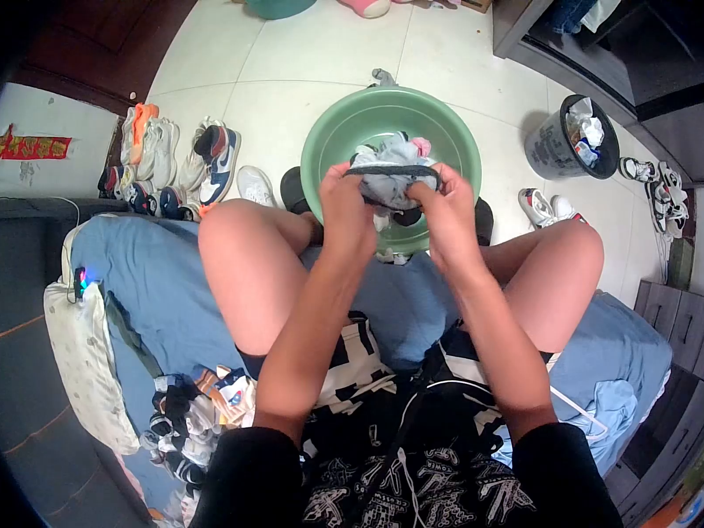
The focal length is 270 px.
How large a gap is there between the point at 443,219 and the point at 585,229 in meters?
0.264

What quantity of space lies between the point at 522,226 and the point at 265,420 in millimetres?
974

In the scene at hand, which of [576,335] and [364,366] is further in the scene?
[576,335]

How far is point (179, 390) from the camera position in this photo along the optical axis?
47.1cm

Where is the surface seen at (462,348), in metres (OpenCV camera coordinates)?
(0.175, 0.134, 0.390)

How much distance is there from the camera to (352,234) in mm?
277

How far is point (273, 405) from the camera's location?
299 millimetres

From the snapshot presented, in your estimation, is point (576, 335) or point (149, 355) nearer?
point (576, 335)

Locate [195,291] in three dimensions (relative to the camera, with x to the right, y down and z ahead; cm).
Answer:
(-30.0, 4.9, 45.2)

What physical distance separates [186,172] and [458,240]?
3.169ft

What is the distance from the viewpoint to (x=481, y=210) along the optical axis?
79.4 cm

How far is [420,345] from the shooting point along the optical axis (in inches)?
17.88

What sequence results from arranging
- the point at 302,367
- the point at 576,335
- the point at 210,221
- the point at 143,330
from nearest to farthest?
the point at 302,367 < the point at 210,221 < the point at 576,335 < the point at 143,330

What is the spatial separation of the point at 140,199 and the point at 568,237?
1.319 meters

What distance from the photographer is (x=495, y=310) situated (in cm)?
26.7

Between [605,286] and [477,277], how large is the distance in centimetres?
122.3

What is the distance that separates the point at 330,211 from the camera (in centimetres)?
28.3

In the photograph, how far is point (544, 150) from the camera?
0.675 meters

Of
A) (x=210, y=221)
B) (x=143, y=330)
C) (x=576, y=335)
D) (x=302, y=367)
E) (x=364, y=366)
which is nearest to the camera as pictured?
(x=302, y=367)

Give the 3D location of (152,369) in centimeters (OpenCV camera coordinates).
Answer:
(-53.1, 26.5, 52.4)

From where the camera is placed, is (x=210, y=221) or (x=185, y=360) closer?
(x=210, y=221)

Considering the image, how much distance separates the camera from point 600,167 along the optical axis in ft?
1.811

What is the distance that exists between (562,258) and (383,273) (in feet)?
1.180
